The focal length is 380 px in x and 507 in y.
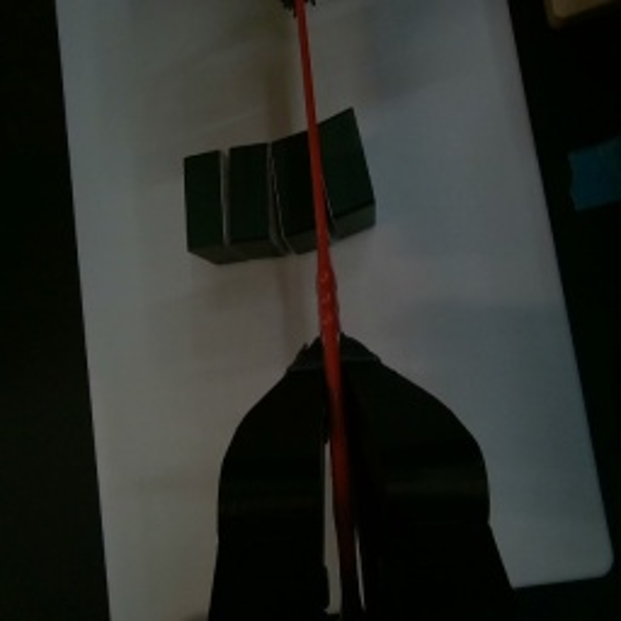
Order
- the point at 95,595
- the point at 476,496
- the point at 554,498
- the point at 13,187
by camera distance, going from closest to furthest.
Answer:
the point at 476,496
the point at 554,498
the point at 95,595
the point at 13,187

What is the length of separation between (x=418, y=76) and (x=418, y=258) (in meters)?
0.08

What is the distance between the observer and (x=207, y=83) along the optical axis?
0.793 ft

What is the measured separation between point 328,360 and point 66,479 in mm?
219

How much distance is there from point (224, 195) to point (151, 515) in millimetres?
151

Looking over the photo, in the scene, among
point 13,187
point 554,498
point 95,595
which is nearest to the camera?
point 554,498

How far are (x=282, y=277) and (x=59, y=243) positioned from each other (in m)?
0.16

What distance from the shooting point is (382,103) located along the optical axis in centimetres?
22.2

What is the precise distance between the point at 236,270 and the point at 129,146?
0.10 m

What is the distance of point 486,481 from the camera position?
72 millimetres

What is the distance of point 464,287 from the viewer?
207 mm

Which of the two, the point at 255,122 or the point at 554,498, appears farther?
the point at 255,122

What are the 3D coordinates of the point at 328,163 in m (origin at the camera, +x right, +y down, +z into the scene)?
(0.008, -0.054, 0.186)

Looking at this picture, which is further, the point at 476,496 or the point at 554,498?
the point at 554,498

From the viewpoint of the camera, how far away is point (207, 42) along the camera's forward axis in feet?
0.80

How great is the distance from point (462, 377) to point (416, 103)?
0.392ft

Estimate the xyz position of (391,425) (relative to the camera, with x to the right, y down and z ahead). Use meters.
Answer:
(0.017, 0.019, 0.082)

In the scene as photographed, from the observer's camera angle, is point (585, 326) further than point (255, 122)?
No

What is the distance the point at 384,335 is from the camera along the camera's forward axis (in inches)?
8.39

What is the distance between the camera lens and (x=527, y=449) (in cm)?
19.7

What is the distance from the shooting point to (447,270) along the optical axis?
0.21m

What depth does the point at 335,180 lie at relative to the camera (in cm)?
18.4

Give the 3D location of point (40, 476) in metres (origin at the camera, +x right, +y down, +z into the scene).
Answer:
(-0.177, 0.081, 0.243)
